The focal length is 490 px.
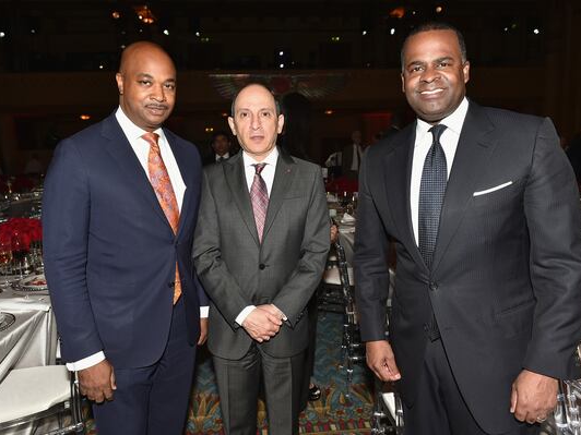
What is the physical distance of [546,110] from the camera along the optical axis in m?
16.4

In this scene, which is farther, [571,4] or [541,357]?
[571,4]

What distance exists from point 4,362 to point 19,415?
11.1 inches

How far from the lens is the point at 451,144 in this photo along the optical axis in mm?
1721

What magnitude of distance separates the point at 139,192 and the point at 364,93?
1561 cm

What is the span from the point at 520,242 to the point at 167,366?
152cm

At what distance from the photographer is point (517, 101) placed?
17.2 meters

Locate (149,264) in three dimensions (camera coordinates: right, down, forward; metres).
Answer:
(-0.57, 0.19, 2.00)

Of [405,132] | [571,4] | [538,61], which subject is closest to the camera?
[405,132]

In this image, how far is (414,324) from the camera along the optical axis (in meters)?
1.77

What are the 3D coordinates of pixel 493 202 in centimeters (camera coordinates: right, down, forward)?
(64, -5, 157)

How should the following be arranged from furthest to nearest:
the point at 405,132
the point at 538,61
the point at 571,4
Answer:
the point at 538,61 → the point at 571,4 → the point at 405,132

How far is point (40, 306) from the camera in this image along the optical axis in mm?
2791

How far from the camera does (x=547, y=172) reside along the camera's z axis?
5.00 feet

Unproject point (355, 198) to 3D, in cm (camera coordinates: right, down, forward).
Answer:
(82, -23, 623)

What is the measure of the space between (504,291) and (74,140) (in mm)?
1646

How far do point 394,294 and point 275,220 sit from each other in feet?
1.93

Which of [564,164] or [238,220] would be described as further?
[238,220]

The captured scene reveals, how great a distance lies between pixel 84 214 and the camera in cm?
185

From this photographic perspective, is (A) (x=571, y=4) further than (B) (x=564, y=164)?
Yes

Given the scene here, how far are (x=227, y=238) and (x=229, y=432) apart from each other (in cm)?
87

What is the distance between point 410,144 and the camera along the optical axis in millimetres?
1851

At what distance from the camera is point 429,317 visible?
1.72 meters
